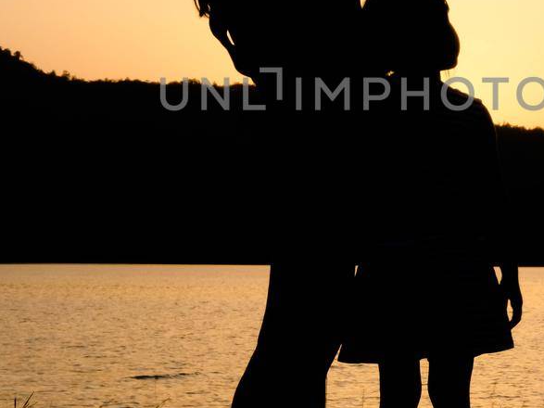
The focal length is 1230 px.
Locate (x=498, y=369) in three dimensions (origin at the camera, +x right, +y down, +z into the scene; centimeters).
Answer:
(598, 435, 3274)

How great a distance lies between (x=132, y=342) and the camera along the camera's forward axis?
138ft

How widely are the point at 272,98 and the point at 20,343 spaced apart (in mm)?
37712

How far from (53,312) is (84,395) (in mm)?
34746

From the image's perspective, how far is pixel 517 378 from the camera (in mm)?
29954

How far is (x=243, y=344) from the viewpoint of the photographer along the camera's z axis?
42925mm

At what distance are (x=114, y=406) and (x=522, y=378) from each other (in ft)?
37.1

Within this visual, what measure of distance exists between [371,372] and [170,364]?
5.32 m

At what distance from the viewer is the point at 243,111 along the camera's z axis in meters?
4.28

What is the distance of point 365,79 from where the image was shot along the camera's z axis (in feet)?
12.9

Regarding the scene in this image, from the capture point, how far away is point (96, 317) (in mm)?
57294

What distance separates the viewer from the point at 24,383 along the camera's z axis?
27.3 meters

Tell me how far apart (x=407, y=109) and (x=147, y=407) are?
18.4 metres

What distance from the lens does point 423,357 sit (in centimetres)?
552

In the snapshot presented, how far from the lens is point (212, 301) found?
7333cm

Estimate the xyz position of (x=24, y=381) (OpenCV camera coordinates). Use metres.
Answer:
(-5.34, 3.81, 27.84)

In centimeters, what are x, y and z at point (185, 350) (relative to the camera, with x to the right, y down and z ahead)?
(-260, 446, 3878)

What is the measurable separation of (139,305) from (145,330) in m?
19.8

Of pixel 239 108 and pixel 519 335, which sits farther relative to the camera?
pixel 519 335
